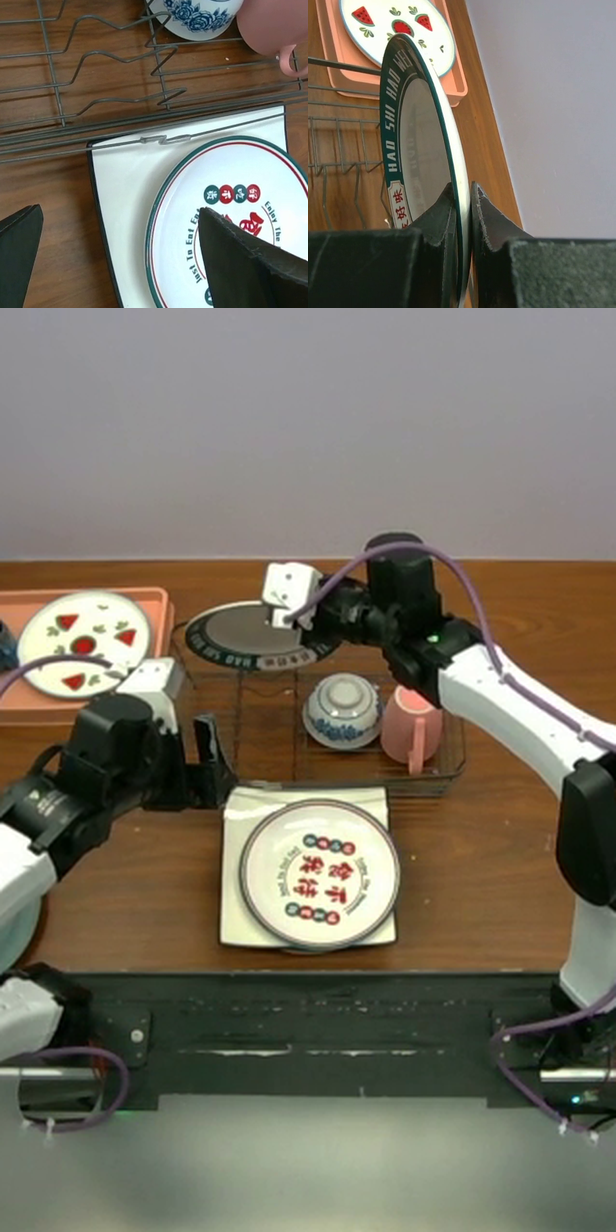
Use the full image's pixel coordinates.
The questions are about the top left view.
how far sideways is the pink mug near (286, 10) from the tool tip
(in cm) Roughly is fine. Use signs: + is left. -16
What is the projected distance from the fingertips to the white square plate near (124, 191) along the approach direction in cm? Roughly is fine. 7
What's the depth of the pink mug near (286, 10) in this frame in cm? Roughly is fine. 30
